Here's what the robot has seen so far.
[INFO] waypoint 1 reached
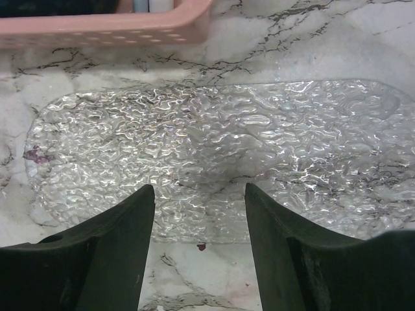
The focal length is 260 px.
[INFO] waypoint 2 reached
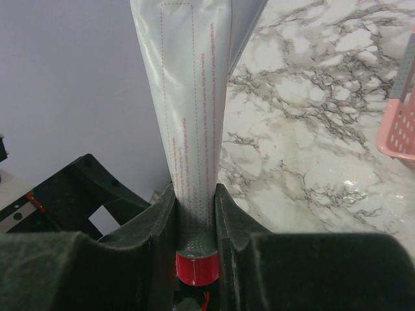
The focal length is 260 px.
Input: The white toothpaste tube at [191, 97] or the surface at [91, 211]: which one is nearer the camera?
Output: Going with the white toothpaste tube at [191, 97].
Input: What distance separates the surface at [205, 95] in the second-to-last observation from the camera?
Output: About 17.2 centimetres from the camera.
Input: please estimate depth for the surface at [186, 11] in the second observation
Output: About 9.2 centimetres.
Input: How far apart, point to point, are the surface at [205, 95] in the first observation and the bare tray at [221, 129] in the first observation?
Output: roughly 2.5 centimetres
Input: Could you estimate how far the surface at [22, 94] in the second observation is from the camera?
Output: Around 47.0 centimetres.
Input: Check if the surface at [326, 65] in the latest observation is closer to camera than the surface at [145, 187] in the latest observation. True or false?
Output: true
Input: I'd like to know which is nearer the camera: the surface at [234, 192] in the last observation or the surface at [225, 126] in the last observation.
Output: The surface at [234, 192] in the last observation, it seems.
